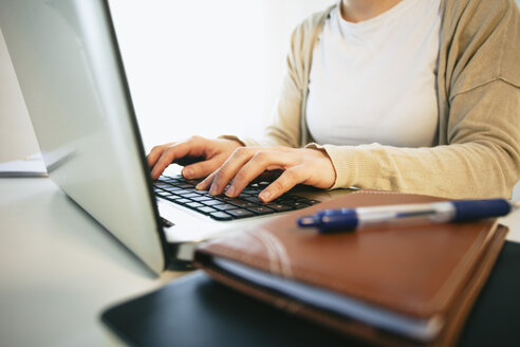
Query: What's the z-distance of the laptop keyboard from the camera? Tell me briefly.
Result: 44.8 cm, roughly.
